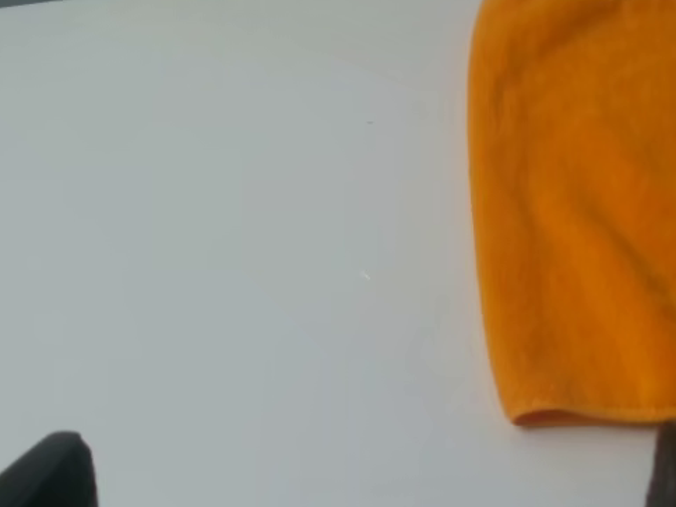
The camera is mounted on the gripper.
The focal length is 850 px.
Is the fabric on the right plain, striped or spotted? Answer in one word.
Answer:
Plain
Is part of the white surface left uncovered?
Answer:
Yes, much of the white surface is bare.
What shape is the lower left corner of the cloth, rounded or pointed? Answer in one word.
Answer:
Rounded
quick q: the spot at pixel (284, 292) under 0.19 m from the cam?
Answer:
No
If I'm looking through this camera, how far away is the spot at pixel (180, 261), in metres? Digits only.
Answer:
0.473
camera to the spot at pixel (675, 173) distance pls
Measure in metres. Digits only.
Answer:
0.472
